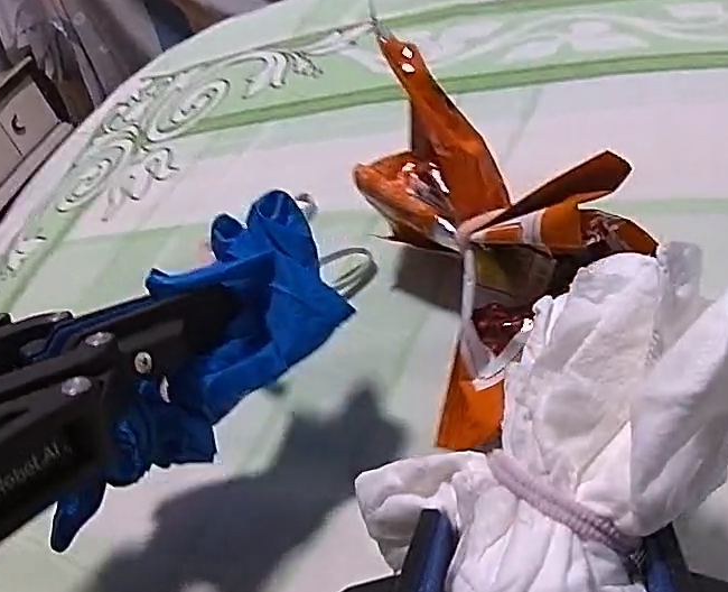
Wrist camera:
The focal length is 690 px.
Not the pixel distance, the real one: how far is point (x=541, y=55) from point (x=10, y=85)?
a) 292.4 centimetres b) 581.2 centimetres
a)
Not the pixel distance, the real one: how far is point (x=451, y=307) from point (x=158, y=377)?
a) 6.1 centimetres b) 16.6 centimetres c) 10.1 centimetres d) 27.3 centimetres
c)
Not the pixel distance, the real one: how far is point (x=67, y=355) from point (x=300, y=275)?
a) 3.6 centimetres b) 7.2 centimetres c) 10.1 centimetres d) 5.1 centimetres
b)
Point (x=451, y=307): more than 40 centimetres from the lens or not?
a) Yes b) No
b)
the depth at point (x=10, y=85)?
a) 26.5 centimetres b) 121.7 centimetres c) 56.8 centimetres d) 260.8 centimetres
d)
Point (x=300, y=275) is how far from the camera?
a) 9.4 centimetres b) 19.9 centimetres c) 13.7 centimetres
b)
